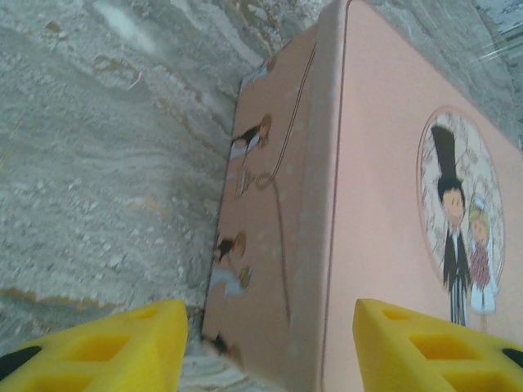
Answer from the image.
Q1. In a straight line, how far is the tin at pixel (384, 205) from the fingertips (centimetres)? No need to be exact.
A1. The distance from the fingertips to the tin at pixel (384, 205) is 7 centimetres.

